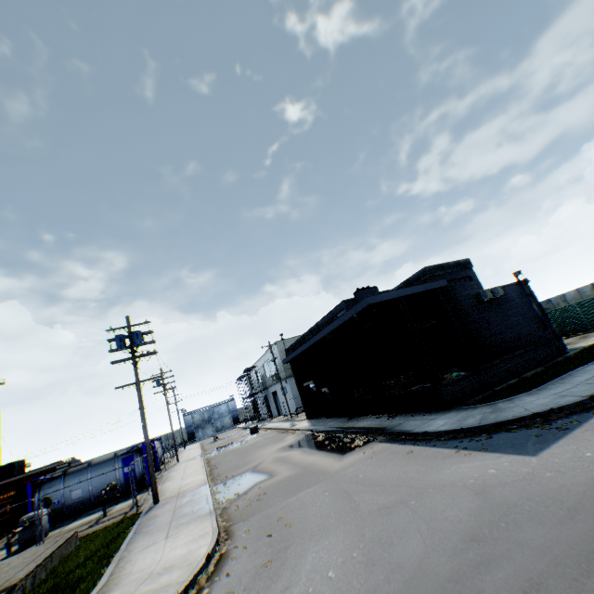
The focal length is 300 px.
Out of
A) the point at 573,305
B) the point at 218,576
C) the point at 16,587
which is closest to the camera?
the point at 218,576

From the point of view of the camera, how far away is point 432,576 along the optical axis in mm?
4316

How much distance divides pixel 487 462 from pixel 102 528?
52.0 feet

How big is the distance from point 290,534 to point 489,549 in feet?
14.7

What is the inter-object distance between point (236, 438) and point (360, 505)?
34.0 meters

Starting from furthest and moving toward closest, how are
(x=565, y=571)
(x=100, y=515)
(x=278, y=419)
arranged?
1. (x=278, y=419)
2. (x=100, y=515)
3. (x=565, y=571)

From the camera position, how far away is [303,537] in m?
6.73

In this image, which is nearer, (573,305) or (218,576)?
(218,576)

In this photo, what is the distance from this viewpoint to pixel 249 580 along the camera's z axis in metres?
5.79

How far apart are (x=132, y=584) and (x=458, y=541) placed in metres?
7.25

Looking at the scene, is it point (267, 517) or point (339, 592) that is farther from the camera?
point (267, 517)

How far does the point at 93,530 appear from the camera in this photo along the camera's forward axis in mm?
13492

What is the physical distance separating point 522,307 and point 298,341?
55.1 feet

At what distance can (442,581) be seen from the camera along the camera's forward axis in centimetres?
417

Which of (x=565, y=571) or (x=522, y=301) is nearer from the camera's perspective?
(x=565, y=571)

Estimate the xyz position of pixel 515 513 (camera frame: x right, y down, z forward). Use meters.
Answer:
(3.73, 3.70, 5.07)

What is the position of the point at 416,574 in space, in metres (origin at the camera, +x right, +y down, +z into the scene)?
(1.80, 4.17, 4.47)

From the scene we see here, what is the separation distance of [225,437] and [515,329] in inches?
1645

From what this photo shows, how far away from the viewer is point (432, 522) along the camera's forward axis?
18.5 feet

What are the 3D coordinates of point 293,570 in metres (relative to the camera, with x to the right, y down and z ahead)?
(-0.06, 5.18, 5.62)

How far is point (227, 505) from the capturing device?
11.0 meters

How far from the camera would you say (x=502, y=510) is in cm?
526

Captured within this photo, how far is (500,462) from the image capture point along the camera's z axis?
7070 mm
